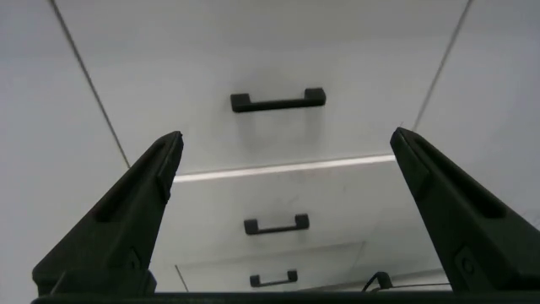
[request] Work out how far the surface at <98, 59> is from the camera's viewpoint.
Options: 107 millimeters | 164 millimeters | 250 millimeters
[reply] 250 millimeters
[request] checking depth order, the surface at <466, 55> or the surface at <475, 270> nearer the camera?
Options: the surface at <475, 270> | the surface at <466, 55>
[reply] the surface at <475, 270>
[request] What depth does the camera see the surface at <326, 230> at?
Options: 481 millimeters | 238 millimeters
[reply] 481 millimeters
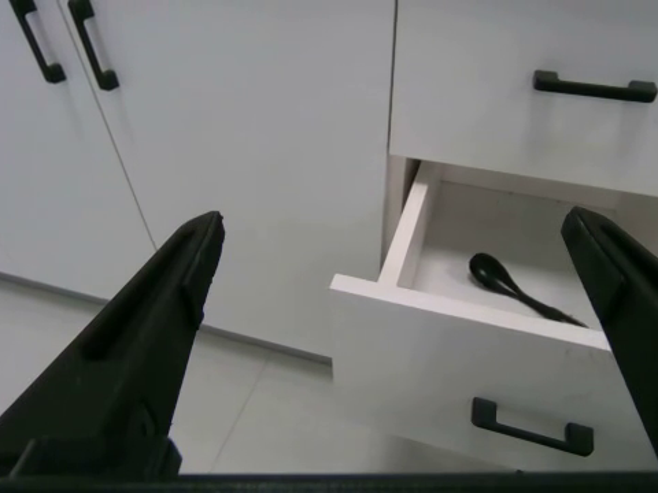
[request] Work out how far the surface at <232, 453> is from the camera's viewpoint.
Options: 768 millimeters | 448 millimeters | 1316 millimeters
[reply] 768 millimeters
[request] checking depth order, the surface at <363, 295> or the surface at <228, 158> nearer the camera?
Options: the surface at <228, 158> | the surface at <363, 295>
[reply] the surface at <363, 295>
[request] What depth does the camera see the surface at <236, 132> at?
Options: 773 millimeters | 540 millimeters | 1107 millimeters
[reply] 540 millimeters
